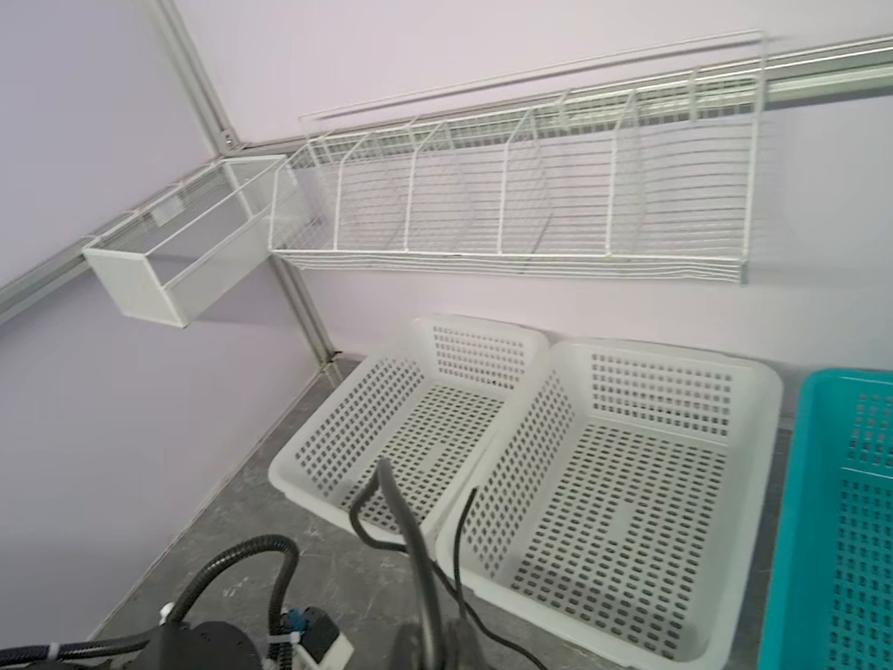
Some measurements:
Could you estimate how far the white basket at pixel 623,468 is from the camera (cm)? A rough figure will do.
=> 67 centimeters
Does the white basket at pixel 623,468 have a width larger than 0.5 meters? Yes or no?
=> No
